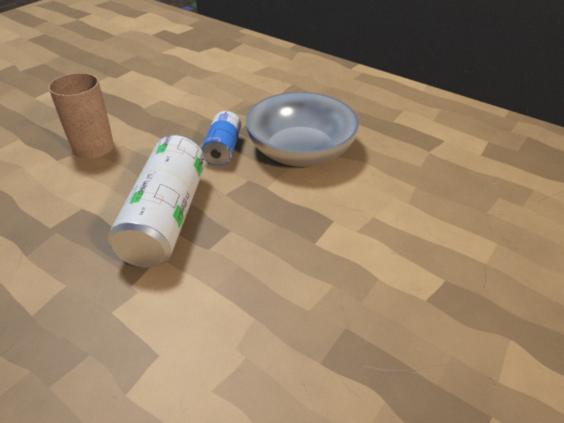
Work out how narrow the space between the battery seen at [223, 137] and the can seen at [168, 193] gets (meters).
0.02 meters
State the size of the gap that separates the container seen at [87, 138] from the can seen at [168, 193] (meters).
0.08 meters
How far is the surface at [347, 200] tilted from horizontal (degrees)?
0°
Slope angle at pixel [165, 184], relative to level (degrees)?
22°
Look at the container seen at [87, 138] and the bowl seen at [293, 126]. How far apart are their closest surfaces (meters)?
0.15 meters
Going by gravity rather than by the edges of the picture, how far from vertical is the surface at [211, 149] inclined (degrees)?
5°
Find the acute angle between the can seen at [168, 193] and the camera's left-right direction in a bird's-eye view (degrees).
84°
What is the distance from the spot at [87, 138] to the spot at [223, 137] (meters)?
0.15 meters
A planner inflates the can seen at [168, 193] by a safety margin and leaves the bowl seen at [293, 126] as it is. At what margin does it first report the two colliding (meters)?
0.06 meters
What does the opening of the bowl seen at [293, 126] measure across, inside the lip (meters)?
0.12 meters
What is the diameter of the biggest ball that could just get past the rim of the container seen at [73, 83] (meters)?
0.05 meters
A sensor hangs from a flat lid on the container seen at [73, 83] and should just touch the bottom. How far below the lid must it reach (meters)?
0.07 meters
